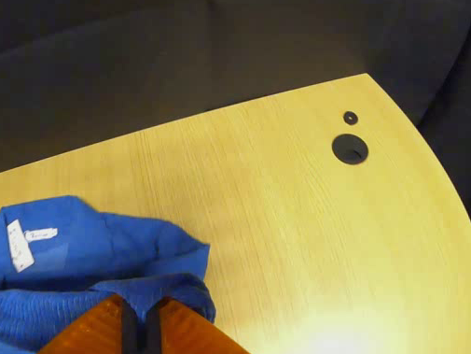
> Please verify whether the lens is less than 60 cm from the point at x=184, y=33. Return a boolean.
true
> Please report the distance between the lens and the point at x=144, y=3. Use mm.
roughly 231 mm
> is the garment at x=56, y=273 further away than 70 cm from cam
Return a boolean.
false
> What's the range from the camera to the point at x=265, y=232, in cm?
roughly 35.5 cm
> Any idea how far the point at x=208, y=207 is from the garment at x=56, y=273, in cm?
roughly 21.8 cm
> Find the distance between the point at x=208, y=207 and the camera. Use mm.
roughly 374 mm
